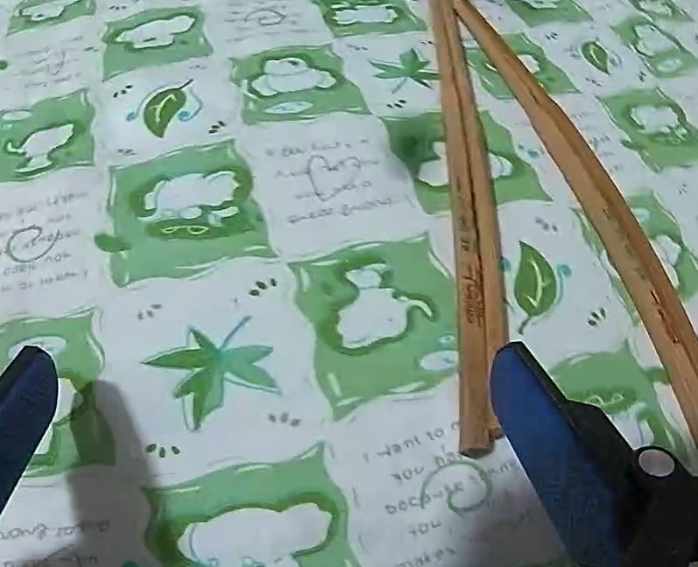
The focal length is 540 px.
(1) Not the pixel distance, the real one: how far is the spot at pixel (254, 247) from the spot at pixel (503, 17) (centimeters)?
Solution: about 16.6 cm
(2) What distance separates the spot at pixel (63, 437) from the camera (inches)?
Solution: about 4.5 in
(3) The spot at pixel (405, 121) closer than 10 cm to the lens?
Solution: no
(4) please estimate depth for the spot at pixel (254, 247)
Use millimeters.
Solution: about 147 mm
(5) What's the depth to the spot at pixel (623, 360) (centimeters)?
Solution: about 13.9 cm
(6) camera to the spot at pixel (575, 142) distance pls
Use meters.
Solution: about 0.177 m
